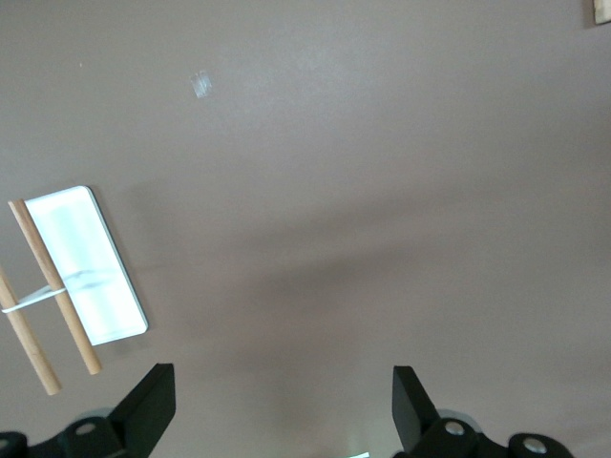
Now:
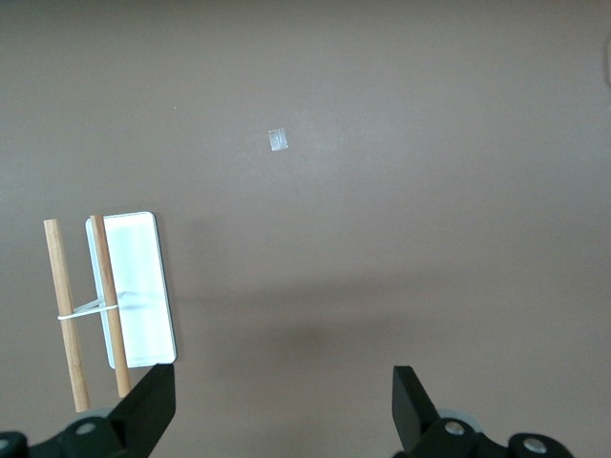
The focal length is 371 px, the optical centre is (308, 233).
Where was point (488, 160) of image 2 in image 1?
[435, 71]
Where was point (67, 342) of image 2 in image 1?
[19, 333]
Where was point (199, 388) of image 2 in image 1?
[177, 351]
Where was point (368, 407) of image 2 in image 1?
[345, 344]
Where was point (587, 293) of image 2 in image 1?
[553, 200]
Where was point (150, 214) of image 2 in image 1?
[84, 188]
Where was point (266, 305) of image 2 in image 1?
[226, 262]
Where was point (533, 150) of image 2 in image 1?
[484, 51]
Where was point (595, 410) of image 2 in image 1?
[566, 313]
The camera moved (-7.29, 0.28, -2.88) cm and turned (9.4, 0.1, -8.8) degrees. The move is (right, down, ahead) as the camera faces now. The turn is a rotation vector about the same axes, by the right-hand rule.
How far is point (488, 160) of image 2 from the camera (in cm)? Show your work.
In image 1: (435, 71)
Lens distortion: small
Corrected for the turn = (435, 71) rotated by (-9.4, -0.1, 8.8) degrees = (445, 159)
Shift in x = 445 − 488 = -43 px
Pixels from centre = 445 − 308 = 137 px
Depth = (focal length × move right − pixels from centre × move ahead) / shift = (371 × (-7.29) − 137 × (-2.88)) / (-43) = (-2704.59 − (-394.56)) / (-43) = -2310.03 / (-43) = 53.7 cm
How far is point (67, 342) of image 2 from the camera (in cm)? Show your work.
In image 1: (19, 333)
Lens distortion: small
Corrected for the turn = (19, 333) rotated by (-9.4, -0.1, 8.8) degrees = (-14, 353)
Shift in x = -14 − 67 = -81 px
Pixels from centre = -14 − 308 = -322 px
Depth = (focal length × move right − pixels from centre × move ahead) / shift = (371 × (-7.29) − (-322) × (-2.88)) / (-81) = (-2704.59 − 927.36) / (-81) = -3631.95 / (-81) = 44.8 cm
